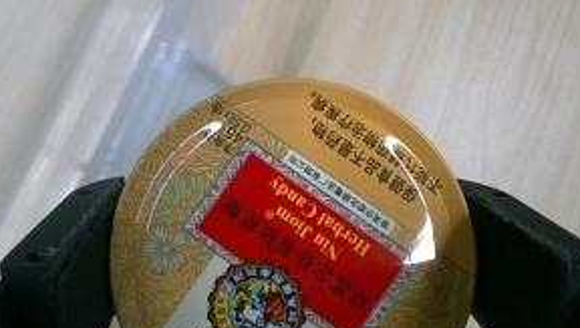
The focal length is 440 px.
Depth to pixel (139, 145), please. It's 9.1 in away.
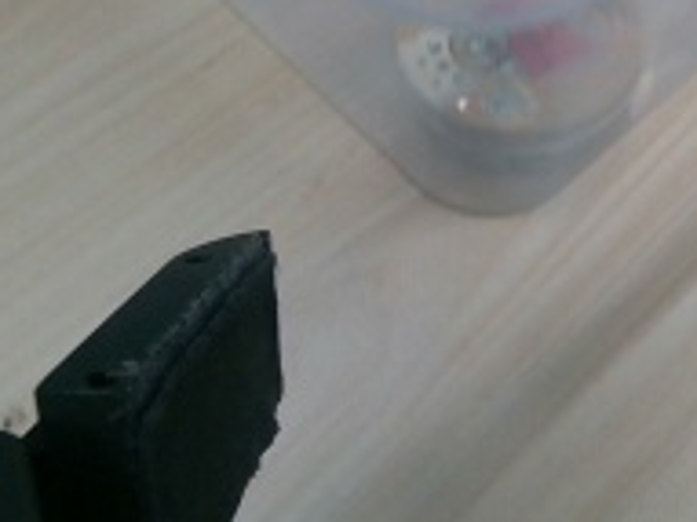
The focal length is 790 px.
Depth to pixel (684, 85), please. It's 8.9 in away.
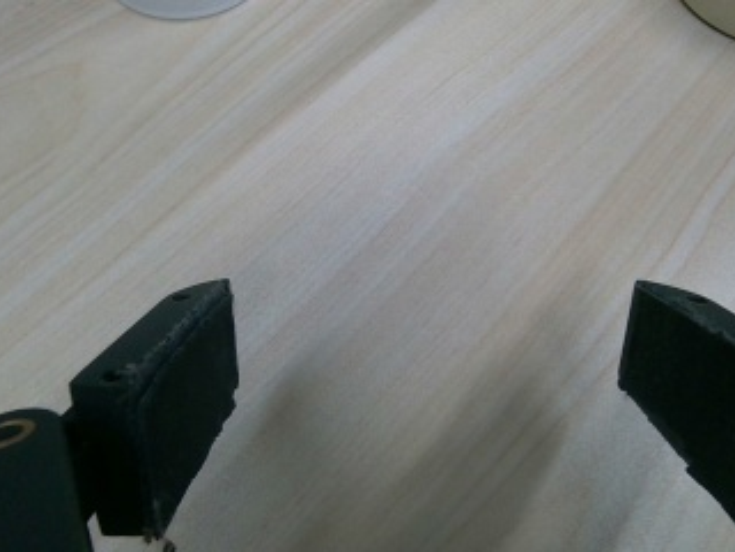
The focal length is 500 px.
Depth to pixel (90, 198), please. It's 5.5 in away.
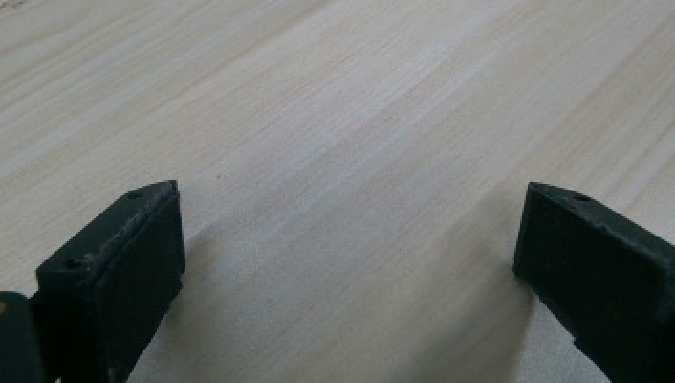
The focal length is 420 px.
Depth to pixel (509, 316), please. It's 4.1 in away.
